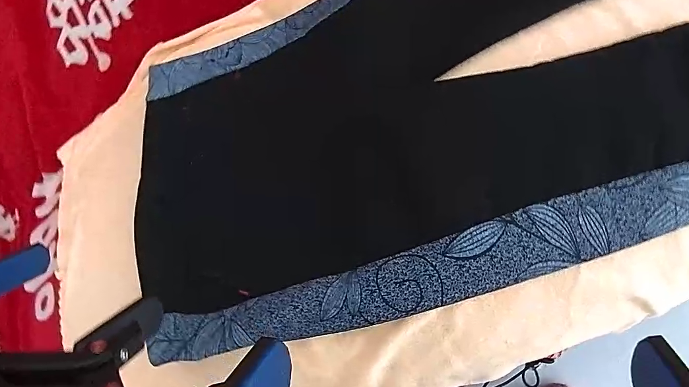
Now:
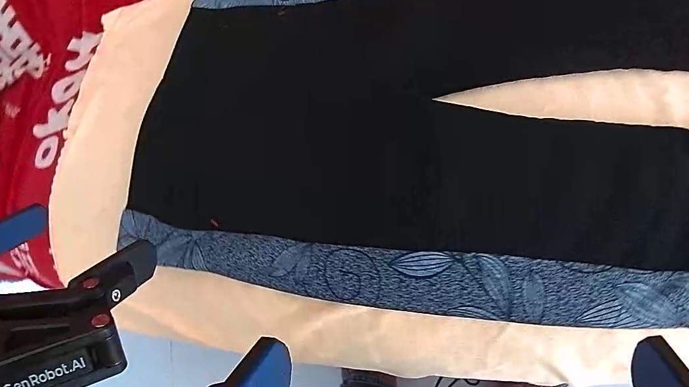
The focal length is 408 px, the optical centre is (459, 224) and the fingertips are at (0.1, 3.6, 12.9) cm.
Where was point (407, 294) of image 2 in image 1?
[472, 277]
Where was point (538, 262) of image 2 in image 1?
[584, 193]
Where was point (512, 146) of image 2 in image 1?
[514, 101]
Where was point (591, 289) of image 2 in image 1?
[642, 199]
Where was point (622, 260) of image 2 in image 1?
[656, 162]
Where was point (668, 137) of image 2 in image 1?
[644, 44]
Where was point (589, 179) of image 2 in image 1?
[594, 103]
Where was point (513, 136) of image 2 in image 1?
[512, 91]
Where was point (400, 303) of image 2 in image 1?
[468, 290]
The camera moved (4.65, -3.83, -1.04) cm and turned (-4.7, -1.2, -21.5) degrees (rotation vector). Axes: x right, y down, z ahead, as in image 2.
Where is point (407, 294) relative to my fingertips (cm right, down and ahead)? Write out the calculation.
Match in image 1: (472, 277)
Lens distortion: small
Corrected for the turn = (472, 277) rotated by (4.7, 1.2, 21.5) degrees = (466, 247)
Parallax in x = 466 − 407 = 59 px
Pixels from centre = 466 − 459 = 7 px
Depth = (focal length × move right − pixels from centre × move ahead) ÷ parallax = (408 × 4.65 − 7 × (-1.04)) ÷ 59 = (1897.2 − (-7.28)) ÷ 59 = 1904.48 ÷ 59 = 32.3 cm
Right of the camera ≈ -4.2 cm
Down from the camera ≈ 5.7 cm
Offset = (right, down, depth) − fingertips = (-4.2, 5.7, 32.3) − (0.1, 3.6, 12.9) = (-4.3, 2.1, 19.4) cm
Would the fingertips close on that exact spot? no
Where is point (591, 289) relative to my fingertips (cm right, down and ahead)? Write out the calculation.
Match in image 1: (642, 199)
Lens distortion: too large to triangulate
Depth by eye ≈ 29.9 cm
Right of the camera ≈ 10.1 cm
Down from the camera ≈ 5.0 cm
Offset = (right, down, depth) − fingertips = (10.1, 5.0, 29.9) − (0.1, 3.6, 12.9) = (10.0, 1.4, 17.0) cm
Would the fingertips close on that exact spot? no
